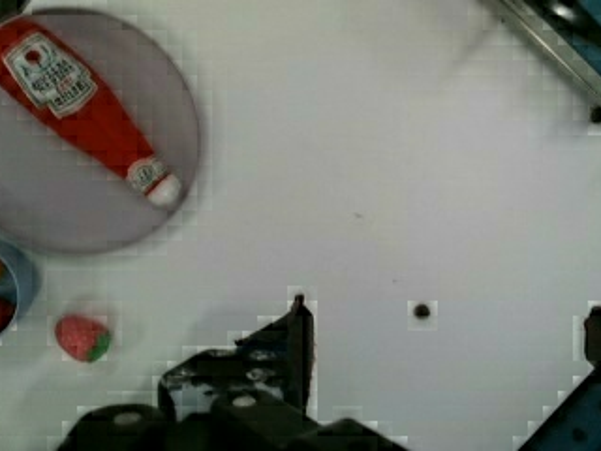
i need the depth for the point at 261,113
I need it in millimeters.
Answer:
621
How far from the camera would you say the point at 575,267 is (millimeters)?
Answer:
593
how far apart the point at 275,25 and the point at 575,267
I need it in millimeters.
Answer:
407
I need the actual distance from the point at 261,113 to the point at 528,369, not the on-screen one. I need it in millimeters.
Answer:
388
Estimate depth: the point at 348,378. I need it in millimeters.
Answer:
615
